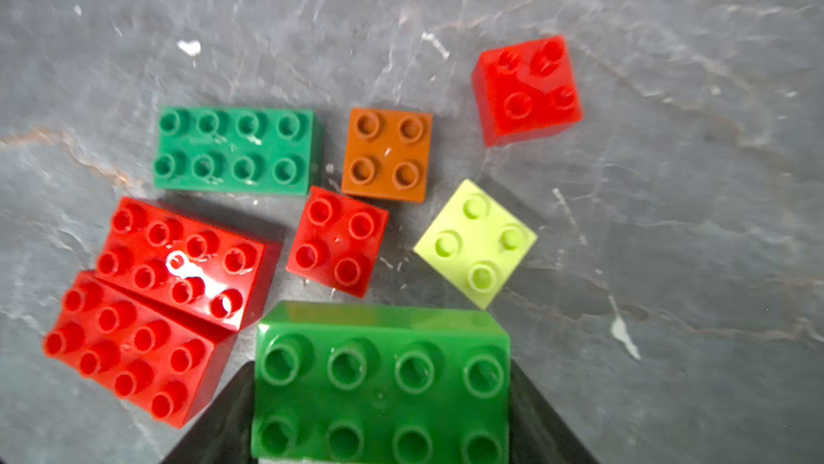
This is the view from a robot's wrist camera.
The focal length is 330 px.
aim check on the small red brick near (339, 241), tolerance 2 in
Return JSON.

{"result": true}

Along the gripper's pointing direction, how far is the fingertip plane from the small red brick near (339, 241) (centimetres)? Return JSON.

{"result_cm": 3.9}

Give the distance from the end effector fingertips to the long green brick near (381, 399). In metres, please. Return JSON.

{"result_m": 0.017}

